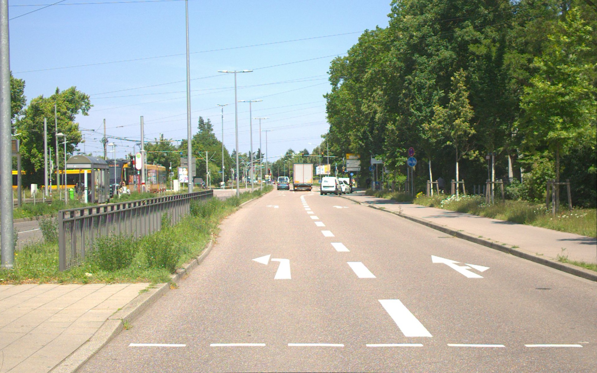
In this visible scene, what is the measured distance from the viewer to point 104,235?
17.4 m

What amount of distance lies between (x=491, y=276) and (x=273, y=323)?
6389 millimetres

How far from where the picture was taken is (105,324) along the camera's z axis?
10.4m

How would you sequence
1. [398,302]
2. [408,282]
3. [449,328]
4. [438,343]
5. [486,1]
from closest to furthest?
[438,343] → [449,328] → [398,302] → [408,282] → [486,1]

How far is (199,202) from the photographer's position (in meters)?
34.4

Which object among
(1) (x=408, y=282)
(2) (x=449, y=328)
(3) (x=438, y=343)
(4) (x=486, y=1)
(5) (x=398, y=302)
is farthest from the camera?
(4) (x=486, y=1)

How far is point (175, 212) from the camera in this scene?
26.7m

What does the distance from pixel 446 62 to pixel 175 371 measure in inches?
2048

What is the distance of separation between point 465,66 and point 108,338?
50730 mm

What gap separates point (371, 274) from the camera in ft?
54.7

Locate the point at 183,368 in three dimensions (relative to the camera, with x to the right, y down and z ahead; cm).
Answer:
(-90, 147, 849)

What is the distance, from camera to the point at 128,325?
10.3 metres

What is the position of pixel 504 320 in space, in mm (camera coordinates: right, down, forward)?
(2244, 1470, 11483)

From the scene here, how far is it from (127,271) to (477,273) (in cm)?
570

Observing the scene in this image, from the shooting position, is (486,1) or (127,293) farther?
(486,1)

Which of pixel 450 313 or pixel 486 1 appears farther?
pixel 486 1

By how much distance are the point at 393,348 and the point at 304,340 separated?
0.87m

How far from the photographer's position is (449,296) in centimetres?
1370

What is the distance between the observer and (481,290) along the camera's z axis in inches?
566

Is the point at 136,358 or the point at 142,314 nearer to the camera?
the point at 136,358

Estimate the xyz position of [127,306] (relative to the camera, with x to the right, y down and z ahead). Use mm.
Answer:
(-1857, 1350, 11682)

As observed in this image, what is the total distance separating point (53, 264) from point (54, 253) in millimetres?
2071

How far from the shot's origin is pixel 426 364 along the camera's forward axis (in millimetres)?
8719
